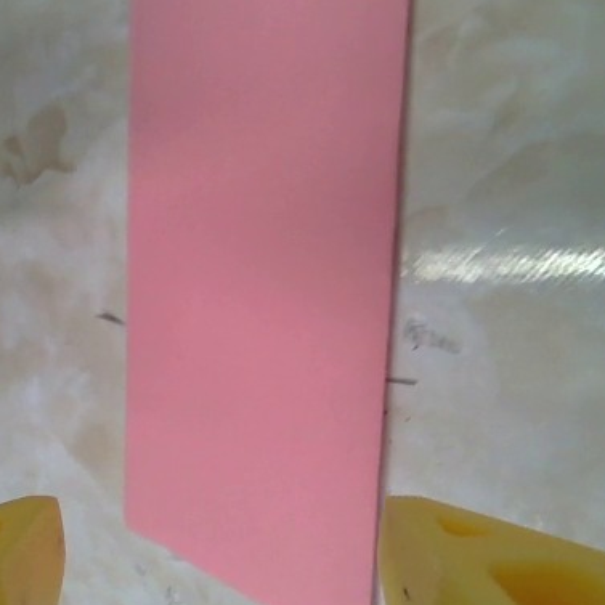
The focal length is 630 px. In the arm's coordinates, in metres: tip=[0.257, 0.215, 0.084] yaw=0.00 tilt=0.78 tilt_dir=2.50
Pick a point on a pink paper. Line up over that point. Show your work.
Pink paper: pixel (270, 16)
Where the gripper would land: (416, 429)
Gap right in the picture: about -0.039 m
Gap up in the picture: about 0.108 m
Picture right, in the arm's axes = (cos(yaw), sin(yaw)) = (cos(0.00), sin(0.00)) = (1.000, 0.000)
Picture up, in the arm's axes = (-sin(yaw), cos(yaw)) = (0.000, 1.000)
Move = gap right * picture right + gap up * picture up = -0.039 * (1.000, 0.000) + 0.108 * (0.000, 1.000) = (-0.039, 0.108) m
Goal = tip + move = (0.257, 0.215) + (-0.039, 0.108) = (0.218, 0.323) m
Length of the move = sqrt((-0.039)^2 + 0.108^2) = 0.115 m
Lined up already (within 0.02 m)? 0.115 >= 0.02, so no
